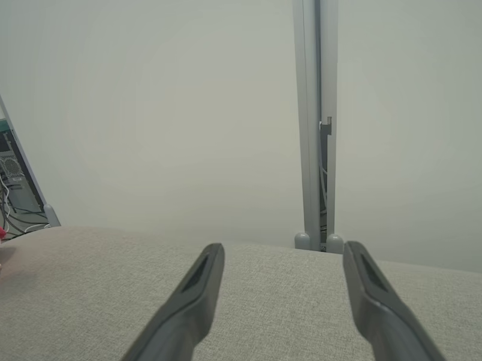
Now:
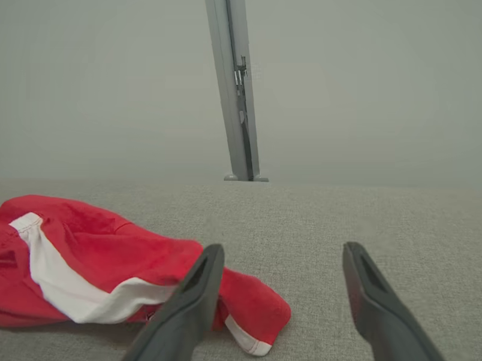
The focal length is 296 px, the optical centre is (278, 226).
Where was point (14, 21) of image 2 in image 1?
[116, 80]
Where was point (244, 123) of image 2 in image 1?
[323, 181]
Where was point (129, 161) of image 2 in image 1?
[201, 213]
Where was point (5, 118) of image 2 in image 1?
[97, 164]
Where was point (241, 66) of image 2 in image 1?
[326, 125]
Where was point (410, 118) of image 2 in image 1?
out of view
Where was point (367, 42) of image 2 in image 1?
[475, 103]
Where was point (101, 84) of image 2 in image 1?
[185, 139]
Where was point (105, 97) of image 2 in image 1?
[187, 151]
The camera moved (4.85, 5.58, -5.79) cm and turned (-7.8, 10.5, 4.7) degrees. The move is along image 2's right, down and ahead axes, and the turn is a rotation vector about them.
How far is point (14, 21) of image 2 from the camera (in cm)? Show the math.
Same point in image 1: (116, 80)
Lens distortion: too large to triangulate
Depth by eye ≈ 62.7 cm
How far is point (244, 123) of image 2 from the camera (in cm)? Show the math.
Same point in image 1: (323, 181)
Lens distortion: small
Corrected for the turn = (323, 181) rotated by (7.8, -10.5, -4.7) degrees = (263, 138)
Parallax in x = 263 - 244 = 19 px
Pixels from centre = 263 - 278 = -15 px
Depth = (focal length × move right - pixels from centre × move ahead) / parallax = (296 × 4.85 - (-15) × (-5.79)) / 19 = (1435.6 - 86.85) / 19 = 1348.75 / 19 = 71.0 cm
